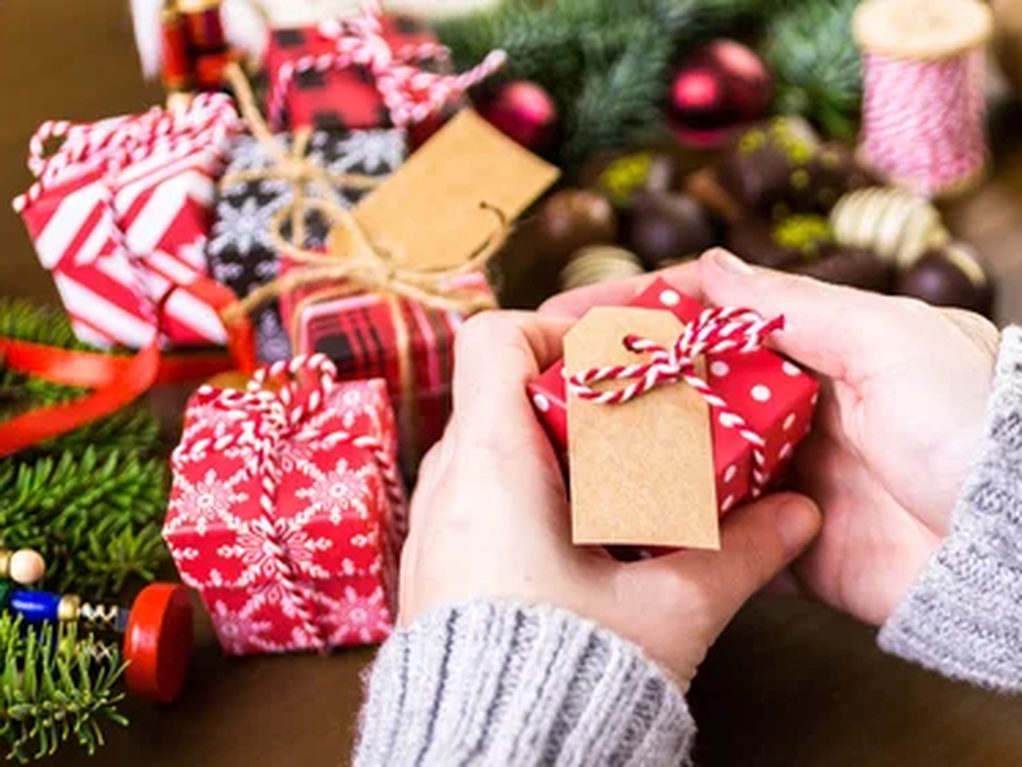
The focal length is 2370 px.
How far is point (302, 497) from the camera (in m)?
0.685
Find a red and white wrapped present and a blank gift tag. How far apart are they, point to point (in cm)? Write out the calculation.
Red and white wrapped present: pixel (291, 510), depth ≈ 68.2 cm
Blank gift tag: pixel (637, 445), depth ≈ 67.2 cm
Gap in the image plane ≈ 10.2 cm
Depth gap = 68.2 − 67.2 = 1.0 cm
Distance = √(gap in the image plane² + depth gap²) = √(10.2² + 1.0²) = 10.2 cm
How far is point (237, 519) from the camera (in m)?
0.678
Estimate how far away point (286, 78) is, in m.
0.814
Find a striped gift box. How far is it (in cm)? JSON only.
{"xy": [132, 220], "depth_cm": 76.7}
